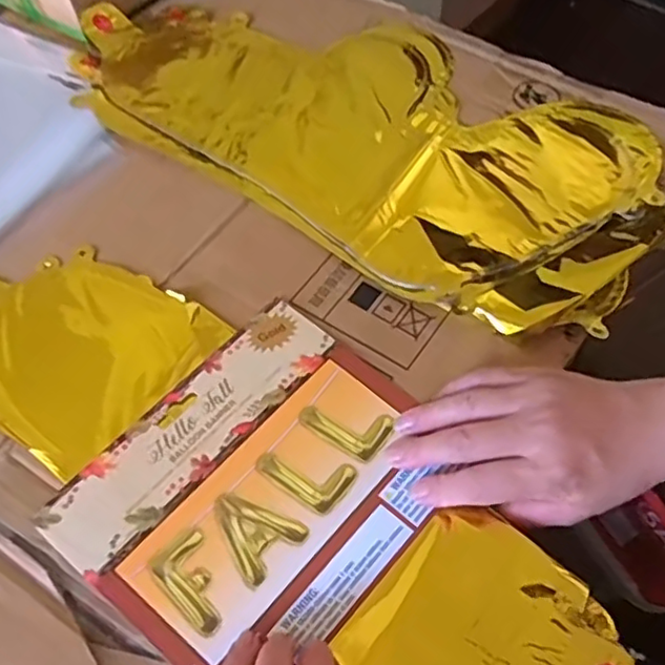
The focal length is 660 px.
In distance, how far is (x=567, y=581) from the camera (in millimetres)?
330

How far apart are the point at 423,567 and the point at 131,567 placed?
0.507 feet

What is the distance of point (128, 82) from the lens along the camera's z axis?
22.03 inches

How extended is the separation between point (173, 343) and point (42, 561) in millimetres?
142

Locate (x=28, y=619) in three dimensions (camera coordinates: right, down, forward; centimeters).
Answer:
(-15.3, 14.6, 33.1)

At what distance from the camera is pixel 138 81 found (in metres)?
0.557

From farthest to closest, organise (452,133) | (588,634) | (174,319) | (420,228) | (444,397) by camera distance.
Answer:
(452,133), (420,228), (174,319), (444,397), (588,634)

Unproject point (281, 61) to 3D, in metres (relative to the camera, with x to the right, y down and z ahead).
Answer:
(-0.040, -0.216, 0.564)

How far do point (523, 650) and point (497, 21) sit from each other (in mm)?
1987

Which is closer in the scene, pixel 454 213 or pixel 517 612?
pixel 517 612

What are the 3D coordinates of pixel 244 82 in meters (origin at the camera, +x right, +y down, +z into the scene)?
(-0.069, -0.198, 0.562)

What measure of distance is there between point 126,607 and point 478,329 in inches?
10.12

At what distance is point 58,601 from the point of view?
33.7 centimetres

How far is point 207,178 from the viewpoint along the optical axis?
493 millimetres

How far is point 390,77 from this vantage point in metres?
0.549

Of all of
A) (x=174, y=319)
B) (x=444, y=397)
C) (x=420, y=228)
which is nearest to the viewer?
(x=444, y=397)

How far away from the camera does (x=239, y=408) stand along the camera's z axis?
0.389m

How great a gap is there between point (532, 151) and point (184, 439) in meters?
0.330

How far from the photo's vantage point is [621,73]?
6.324 ft

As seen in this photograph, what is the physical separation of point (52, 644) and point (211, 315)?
0.203 meters

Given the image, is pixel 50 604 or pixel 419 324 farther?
pixel 419 324

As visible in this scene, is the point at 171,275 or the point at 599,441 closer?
the point at 599,441

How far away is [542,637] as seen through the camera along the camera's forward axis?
0.321m
